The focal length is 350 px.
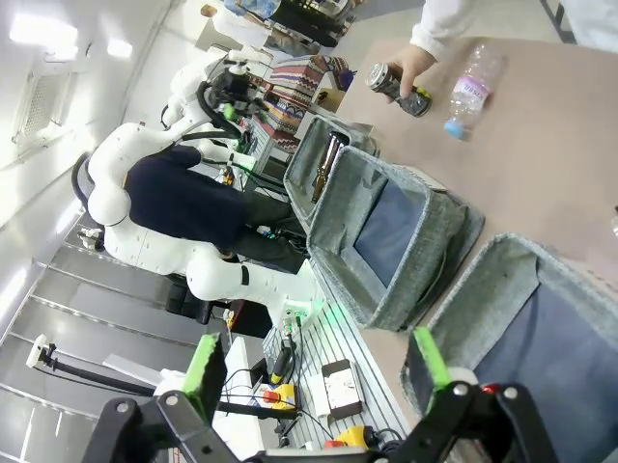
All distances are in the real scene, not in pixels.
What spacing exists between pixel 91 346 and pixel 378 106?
12.856 ft

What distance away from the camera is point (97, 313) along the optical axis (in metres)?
3.593

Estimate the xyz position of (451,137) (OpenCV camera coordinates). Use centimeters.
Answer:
(24.3, -17.3, 55.2)

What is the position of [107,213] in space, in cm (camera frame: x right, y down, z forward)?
(-53.0, -6.5, 81.4)

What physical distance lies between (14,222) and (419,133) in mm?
4235

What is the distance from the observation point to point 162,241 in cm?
92.7

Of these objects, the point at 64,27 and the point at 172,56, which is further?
the point at 172,56

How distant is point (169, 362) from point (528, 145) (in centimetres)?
410.1

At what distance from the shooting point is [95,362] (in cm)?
318.4

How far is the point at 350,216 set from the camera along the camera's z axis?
2.305 ft

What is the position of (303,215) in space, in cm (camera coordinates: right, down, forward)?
(-1.4, -5.4, 82.9)

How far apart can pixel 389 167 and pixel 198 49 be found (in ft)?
16.435

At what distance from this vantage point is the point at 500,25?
1.388 metres

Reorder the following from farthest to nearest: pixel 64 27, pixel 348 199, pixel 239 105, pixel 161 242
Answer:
1. pixel 64 27
2. pixel 161 242
3. pixel 239 105
4. pixel 348 199

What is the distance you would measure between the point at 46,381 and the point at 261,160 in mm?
3168

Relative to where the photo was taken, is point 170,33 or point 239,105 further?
point 170,33

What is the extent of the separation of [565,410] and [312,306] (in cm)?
81.7

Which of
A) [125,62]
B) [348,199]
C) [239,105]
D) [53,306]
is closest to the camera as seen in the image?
[348,199]

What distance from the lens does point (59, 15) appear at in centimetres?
232.6

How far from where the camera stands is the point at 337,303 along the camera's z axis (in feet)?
3.157

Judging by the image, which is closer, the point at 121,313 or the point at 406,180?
the point at 406,180

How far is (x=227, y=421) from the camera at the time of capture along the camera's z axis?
111.3cm

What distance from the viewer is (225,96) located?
30.49 inches
